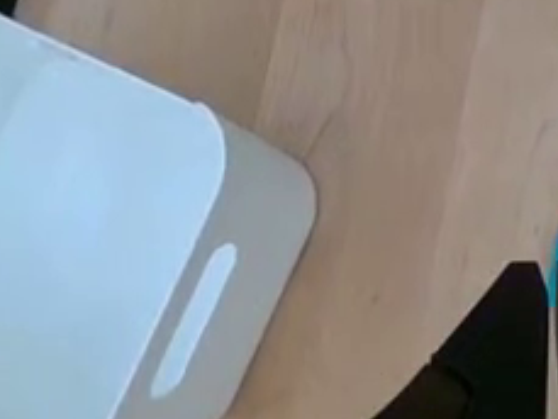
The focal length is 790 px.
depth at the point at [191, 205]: 36 centimetres
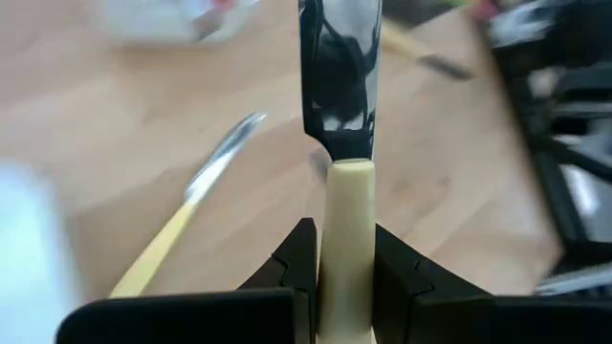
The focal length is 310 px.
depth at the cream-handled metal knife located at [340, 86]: 8 centimetres
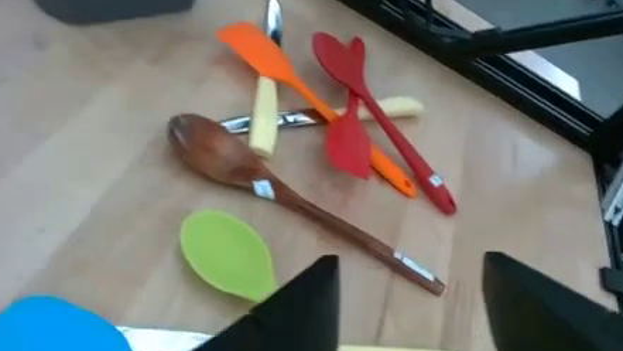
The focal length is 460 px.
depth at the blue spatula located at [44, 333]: 23 centimetres
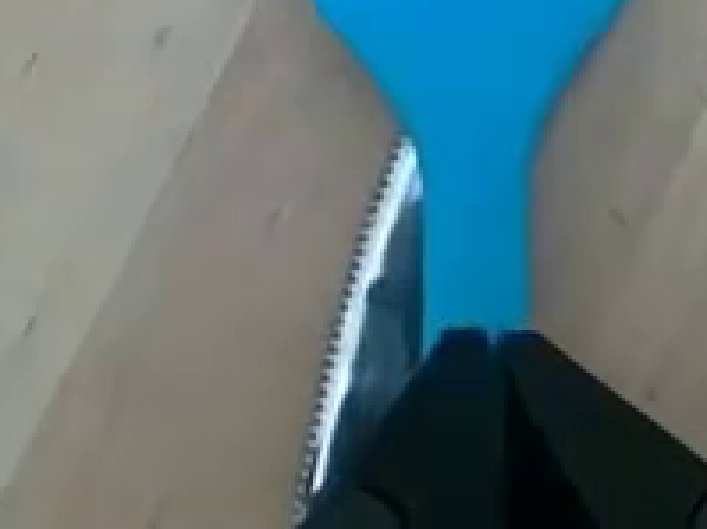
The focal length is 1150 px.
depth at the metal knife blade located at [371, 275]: 11 centimetres
